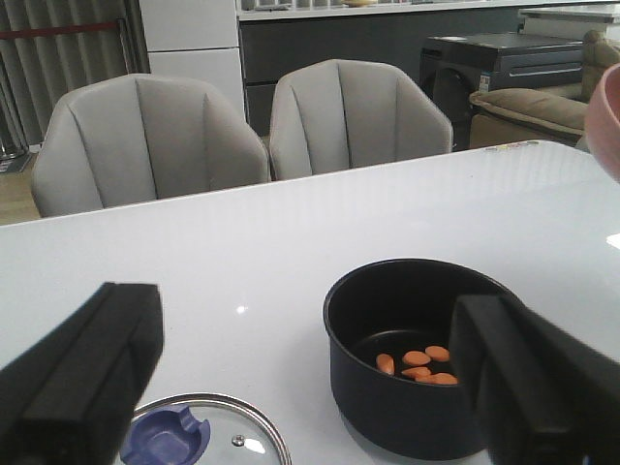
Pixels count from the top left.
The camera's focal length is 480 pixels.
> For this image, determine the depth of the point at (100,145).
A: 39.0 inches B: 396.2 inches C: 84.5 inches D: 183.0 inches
A
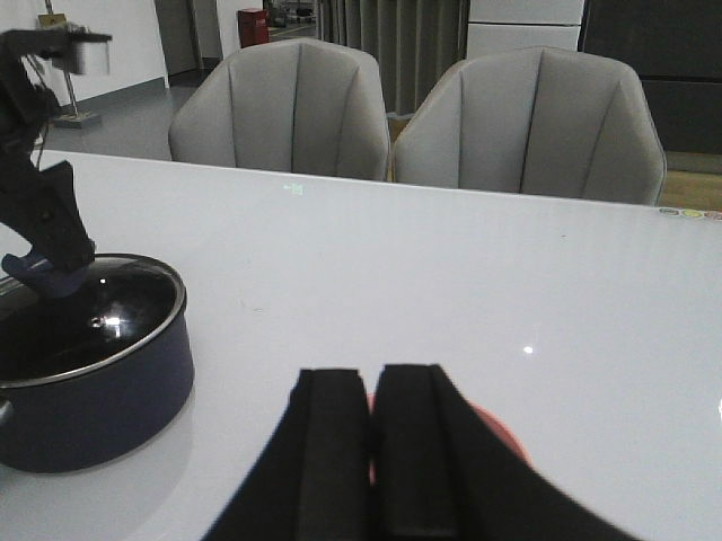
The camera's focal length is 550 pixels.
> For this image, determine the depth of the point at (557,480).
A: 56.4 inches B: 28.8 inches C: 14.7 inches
C
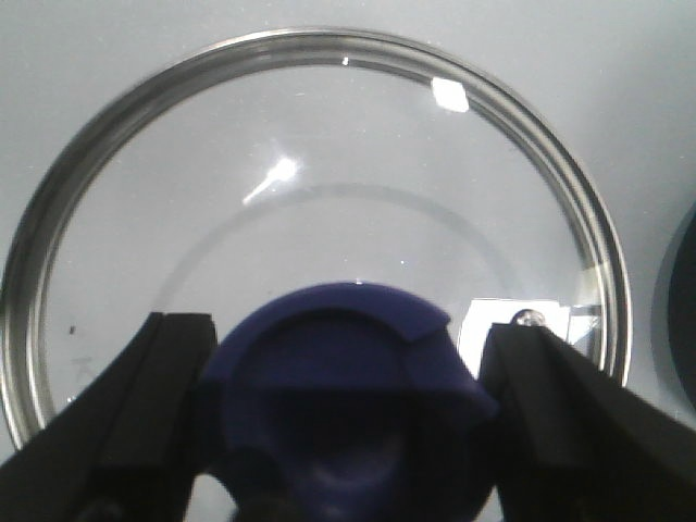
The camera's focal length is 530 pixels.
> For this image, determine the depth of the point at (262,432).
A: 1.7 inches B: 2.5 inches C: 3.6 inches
C
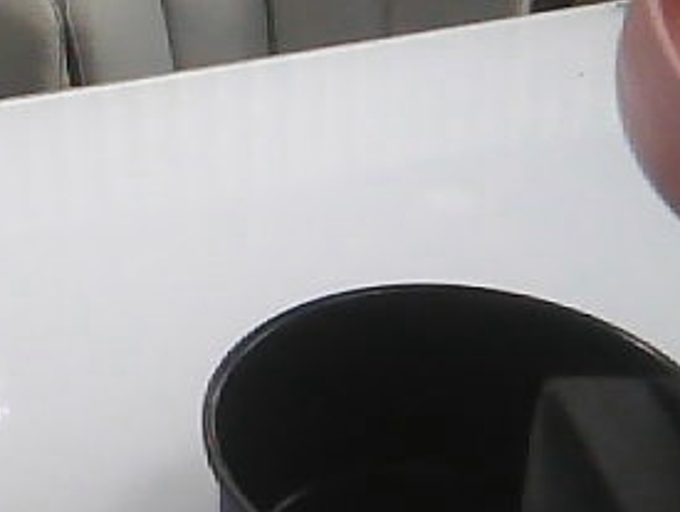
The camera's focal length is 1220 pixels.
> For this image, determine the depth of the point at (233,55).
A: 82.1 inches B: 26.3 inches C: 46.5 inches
C
